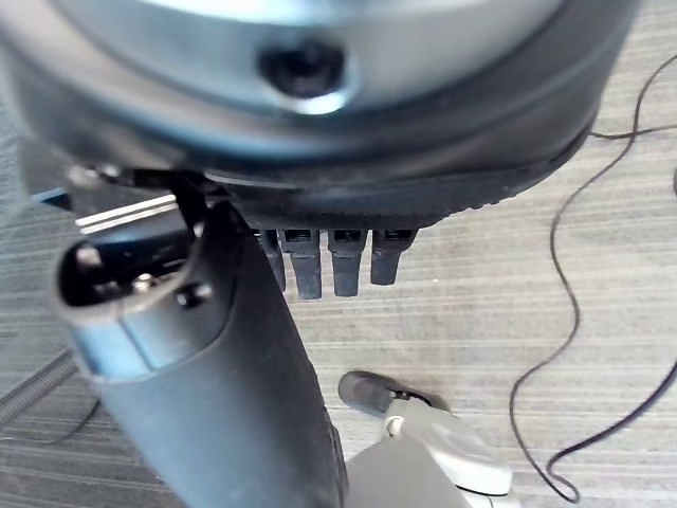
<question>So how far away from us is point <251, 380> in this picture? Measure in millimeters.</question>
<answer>61</answer>
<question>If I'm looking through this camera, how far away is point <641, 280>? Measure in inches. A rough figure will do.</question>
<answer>20</answer>
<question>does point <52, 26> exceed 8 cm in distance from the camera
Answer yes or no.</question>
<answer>no</answer>
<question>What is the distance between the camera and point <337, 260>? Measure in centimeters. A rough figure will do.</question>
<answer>16</answer>
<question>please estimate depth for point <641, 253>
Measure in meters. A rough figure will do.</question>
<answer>0.50</answer>
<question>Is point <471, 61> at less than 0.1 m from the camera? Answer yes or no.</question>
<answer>yes</answer>
